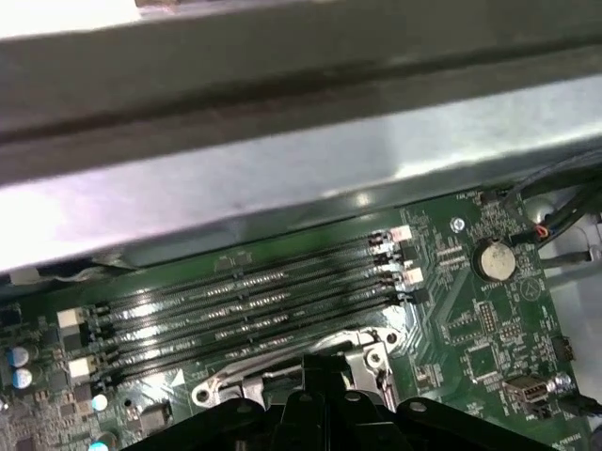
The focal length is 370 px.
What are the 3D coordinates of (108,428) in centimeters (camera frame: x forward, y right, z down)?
(16.2, -8.3, 8.8)

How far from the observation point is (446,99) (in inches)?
1.45

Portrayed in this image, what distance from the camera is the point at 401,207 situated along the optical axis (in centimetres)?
19.5

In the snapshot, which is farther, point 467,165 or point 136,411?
point 136,411

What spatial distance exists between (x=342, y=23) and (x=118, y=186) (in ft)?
0.08

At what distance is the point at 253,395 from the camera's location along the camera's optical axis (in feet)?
0.54

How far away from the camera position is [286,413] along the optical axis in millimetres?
100

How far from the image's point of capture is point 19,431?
15.7 centimetres

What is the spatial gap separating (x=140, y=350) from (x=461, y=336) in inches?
6.18

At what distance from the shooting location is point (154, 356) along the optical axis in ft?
0.55

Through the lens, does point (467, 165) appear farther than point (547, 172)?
No

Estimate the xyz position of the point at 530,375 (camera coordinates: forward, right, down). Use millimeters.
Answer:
(195, 122, 77)

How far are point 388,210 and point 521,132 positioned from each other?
0.16 meters

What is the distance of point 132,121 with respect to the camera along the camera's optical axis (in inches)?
1.25

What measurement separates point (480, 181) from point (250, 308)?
0.13 meters

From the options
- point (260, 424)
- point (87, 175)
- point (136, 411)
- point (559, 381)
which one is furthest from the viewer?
point (559, 381)

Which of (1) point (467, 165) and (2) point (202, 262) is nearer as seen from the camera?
(1) point (467, 165)

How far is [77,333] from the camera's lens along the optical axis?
150 mm

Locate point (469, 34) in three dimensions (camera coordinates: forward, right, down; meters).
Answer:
(0.037, 0.017, -0.020)

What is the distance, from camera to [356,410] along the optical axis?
0.10 metres

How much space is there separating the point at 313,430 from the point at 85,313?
11.2cm

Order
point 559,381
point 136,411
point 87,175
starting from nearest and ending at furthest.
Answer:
point 87,175, point 136,411, point 559,381

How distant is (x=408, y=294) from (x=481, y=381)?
0.07 meters
